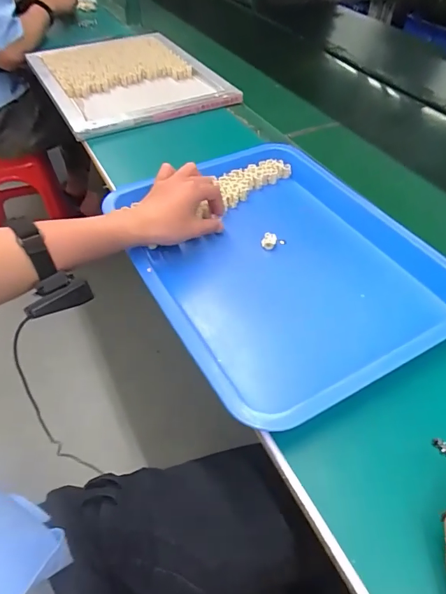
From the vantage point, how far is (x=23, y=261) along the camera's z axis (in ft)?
1.413

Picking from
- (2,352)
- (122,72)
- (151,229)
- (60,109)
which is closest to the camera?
(151,229)

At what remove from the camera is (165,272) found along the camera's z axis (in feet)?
1.922

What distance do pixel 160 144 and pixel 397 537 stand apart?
0.817 m

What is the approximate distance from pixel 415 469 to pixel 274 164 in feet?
1.656

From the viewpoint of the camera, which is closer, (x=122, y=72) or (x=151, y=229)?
(x=151, y=229)

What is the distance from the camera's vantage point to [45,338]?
41.71 inches

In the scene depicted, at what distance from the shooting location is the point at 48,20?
4.133 ft

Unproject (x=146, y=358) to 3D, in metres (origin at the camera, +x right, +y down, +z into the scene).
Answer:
(-0.199, 0.161, 1.077)

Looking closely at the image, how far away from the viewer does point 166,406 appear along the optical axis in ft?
3.598

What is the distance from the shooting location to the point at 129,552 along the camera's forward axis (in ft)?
1.401

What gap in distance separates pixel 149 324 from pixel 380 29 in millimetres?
1633

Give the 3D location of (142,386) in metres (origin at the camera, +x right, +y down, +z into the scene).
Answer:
(-0.215, 0.238, 1.097)

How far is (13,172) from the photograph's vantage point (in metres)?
1.472

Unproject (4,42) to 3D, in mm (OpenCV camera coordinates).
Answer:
(-576, -674, 1087)

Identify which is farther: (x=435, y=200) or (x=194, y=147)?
(x=194, y=147)

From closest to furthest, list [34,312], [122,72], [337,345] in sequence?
1. [34,312]
2. [337,345]
3. [122,72]

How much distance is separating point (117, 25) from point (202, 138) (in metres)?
0.812

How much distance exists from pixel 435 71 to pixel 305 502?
1.619 meters

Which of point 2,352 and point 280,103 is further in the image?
point 2,352

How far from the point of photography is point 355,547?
378 millimetres

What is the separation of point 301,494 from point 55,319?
841 mm

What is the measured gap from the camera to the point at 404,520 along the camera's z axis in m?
0.379
